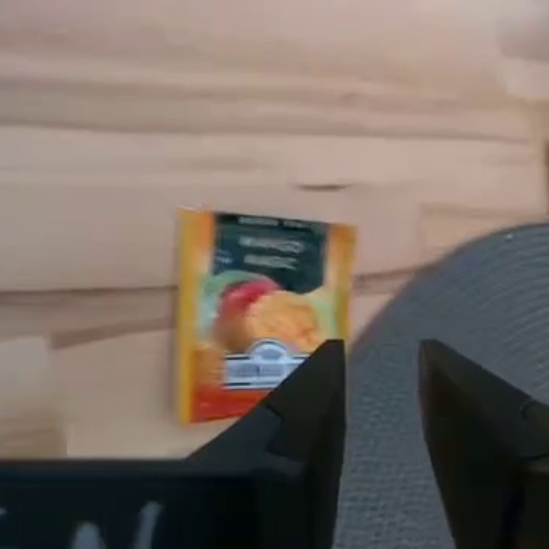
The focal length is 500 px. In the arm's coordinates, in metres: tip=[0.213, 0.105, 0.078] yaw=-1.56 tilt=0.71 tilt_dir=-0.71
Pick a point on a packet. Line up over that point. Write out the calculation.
Packet: at (266, 266)
Where the gripper would land: (261, 363)
Gap right in the picture ≈ 0.002 m
Gap up in the picture ≈ 0.036 m
Picture right, in the arm's axes = (cos(yaw), sin(yaw)) = (cos(-1.56), sin(-1.56)) = (0.011, -1.000)
Picture up, in the arm's axes = (-sin(yaw), cos(yaw)) = (1.000, 0.011)
Move = gap right * picture right + gap up * picture up = 0.002 * (0.011, -1.000) + 0.036 * (1.000, 0.011) = (0.036, -0.002) m
Goal = tip + move = (0.213, 0.105) + (0.036, -0.002) = (0.249, 0.103) m
Length of the move = sqrt(0.036^2 + (-0.002)^2) = 0.036 m
Already lined up (within 0.02 m)? 0.036 >= 0.02, so no
